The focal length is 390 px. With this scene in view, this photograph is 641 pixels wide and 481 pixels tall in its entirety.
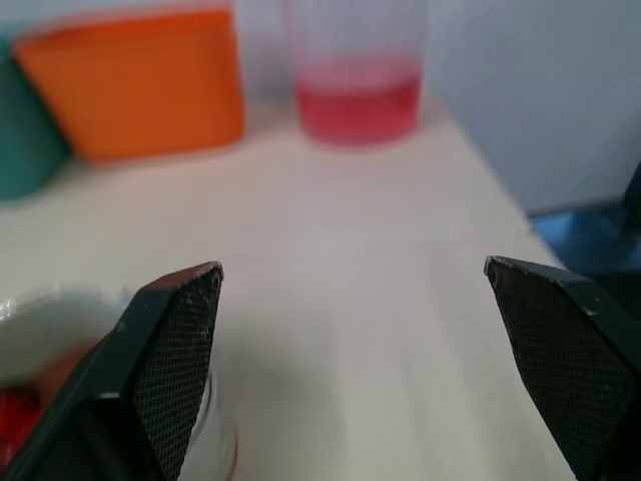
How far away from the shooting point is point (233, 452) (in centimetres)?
19.2

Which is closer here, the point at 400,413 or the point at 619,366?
the point at 619,366

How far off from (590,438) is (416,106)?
1.550 ft

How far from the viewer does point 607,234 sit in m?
0.921

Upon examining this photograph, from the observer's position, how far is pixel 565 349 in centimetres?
7.1

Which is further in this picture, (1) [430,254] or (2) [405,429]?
(1) [430,254]

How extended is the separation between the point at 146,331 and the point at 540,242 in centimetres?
32.4

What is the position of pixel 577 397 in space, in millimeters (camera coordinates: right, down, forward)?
(45, 27, 68)

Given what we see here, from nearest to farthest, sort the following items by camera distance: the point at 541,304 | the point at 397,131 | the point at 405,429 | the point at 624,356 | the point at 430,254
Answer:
the point at 624,356 < the point at 541,304 < the point at 405,429 < the point at 430,254 < the point at 397,131

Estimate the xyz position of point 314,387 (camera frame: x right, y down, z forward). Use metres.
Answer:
(-0.004, 0.085, 0.226)

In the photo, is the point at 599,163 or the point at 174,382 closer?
the point at 174,382

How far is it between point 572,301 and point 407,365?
0.175 m

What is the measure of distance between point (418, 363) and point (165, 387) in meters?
0.193

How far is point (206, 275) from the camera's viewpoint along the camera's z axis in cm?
9.2

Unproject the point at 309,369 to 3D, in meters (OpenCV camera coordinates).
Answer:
(-0.007, 0.077, 0.236)

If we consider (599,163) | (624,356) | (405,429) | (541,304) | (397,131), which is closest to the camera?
(624,356)

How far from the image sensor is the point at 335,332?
257 millimetres

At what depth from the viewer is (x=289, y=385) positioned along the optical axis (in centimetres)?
22.7

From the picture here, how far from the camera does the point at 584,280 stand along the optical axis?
0.244 feet

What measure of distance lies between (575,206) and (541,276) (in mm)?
998

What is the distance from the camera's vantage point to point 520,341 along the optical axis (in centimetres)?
8.7

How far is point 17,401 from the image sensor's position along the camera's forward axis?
199 mm
